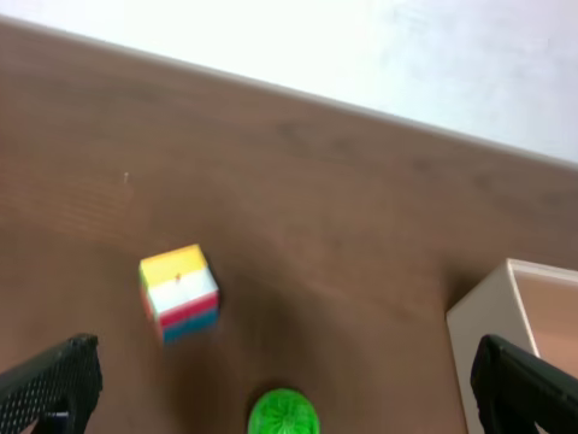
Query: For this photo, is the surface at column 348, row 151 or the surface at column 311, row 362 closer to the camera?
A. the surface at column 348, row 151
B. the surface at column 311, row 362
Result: B.
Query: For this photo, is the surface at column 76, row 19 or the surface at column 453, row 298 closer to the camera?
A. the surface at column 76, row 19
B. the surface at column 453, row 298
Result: B.
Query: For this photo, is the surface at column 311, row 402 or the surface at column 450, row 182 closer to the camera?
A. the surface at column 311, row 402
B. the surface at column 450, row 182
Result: A.
